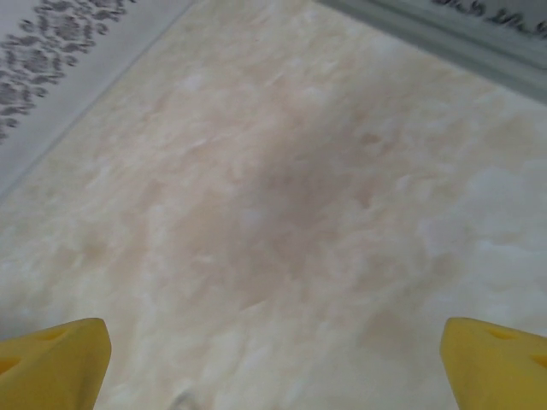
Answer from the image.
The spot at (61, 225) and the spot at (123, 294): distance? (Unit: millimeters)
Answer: 149 millimeters
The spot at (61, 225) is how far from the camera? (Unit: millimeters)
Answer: 381 millimeters
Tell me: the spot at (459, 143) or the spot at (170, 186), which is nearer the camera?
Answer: the spot at (459, 143)
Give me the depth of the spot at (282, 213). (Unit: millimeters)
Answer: 256 millimeters
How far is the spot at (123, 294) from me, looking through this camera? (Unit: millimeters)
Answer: 297 millimeters
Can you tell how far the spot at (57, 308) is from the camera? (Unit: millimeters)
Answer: 329 millimeters
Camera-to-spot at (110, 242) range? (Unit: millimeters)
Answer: 332 millimeters
